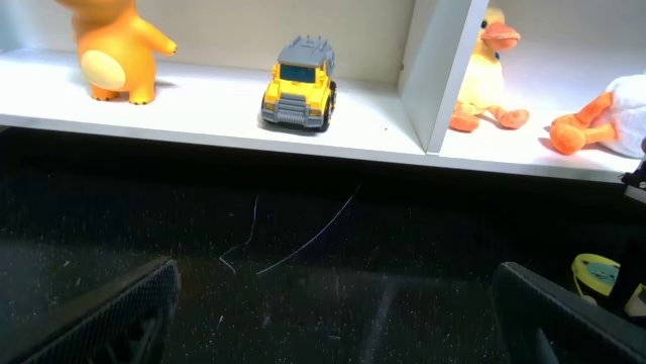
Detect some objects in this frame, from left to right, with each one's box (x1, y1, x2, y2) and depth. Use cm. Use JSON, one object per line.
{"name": "orange dinosaur figurine", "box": [56, 0, 177, 105], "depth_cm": 29.5}
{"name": "yellow toy truck", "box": [261, 36, 337, 131], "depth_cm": 28.5}
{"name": "yellow plush duck", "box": [450, 8, 529, 132], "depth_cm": 33.5}
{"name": "white plush toy", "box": [550, 75, 646, 159], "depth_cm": 30.9}
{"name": "yellow green toy", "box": [571, 254, 646, 315], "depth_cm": 29.9}

